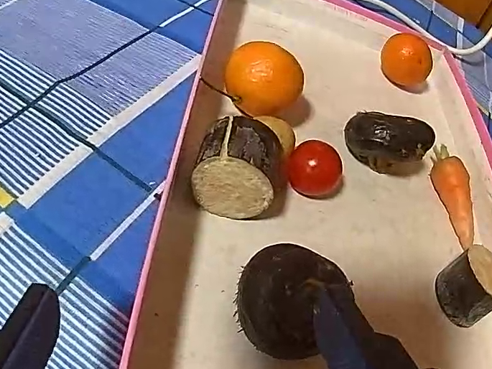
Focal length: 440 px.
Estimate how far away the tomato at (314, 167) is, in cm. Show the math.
True size ≈ 2.8 cm
Edges: (314, 139), (314, 199)
Size in the image = 199 − 139 = 60 px
Depth = focal length × true size / size in the image = 440 × 2.8 / 60 = 20.5 cm
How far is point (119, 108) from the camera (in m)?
0.223
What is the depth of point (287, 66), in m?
0.211
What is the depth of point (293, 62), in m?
0.214
